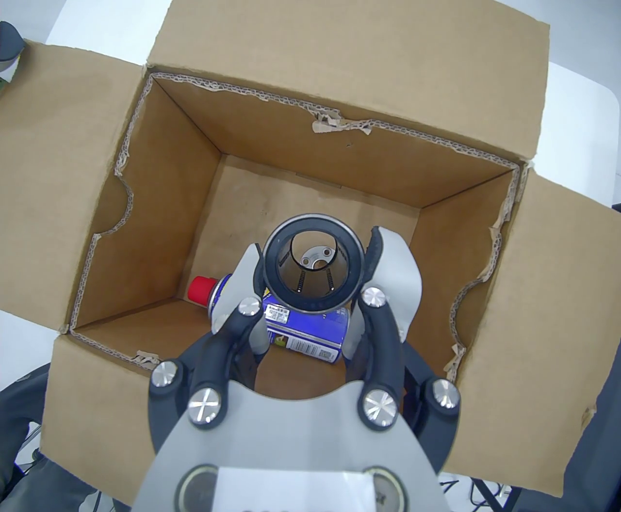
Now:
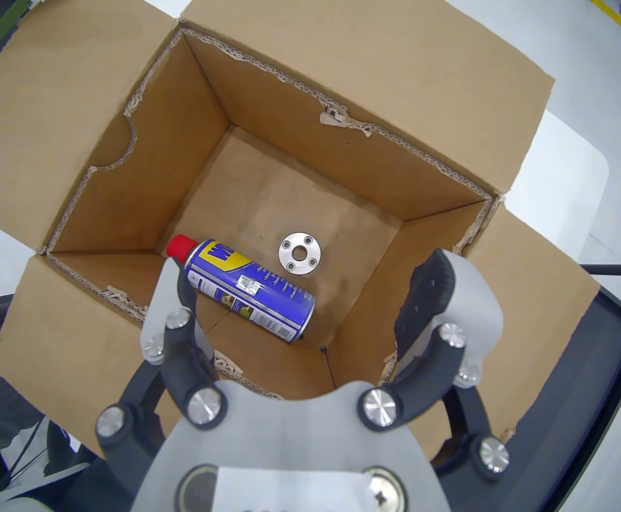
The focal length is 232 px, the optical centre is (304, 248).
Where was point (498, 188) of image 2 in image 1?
[524, 154]
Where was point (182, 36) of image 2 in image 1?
[154, 81]
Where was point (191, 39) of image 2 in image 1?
[164, 82]
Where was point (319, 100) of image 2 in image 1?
[308, 110]
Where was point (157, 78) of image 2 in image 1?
[139, 129]
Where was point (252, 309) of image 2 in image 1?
[287, 337]
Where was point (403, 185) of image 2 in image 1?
[415, 174]
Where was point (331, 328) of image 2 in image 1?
hidden
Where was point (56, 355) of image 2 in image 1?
[102, 432]
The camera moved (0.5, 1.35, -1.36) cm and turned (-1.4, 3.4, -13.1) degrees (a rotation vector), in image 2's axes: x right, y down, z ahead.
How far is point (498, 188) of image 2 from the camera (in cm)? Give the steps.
Same point in image 1: (524, 154)
Lens distortion: too large to triangulate
Depth ≈ 17.6 cm
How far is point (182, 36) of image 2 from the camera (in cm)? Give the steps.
Same point in image 1: (154, 81)
Lens distortion: too large to triangulate
Depth ≈ 18.3 cm
